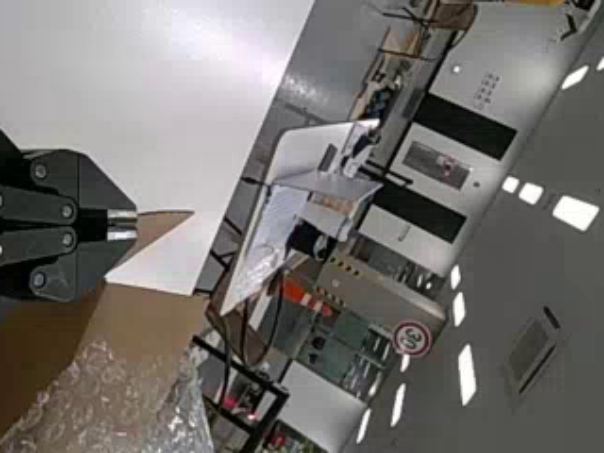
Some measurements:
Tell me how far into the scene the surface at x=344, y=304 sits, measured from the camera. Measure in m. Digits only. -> 8.470
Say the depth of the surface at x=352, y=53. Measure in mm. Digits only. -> 3515
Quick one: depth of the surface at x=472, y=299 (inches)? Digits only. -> 273.1
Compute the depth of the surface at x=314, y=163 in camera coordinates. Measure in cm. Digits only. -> 138.0
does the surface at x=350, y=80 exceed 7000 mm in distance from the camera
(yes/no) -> No
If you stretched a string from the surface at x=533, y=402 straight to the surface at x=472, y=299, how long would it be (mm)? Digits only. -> 3610
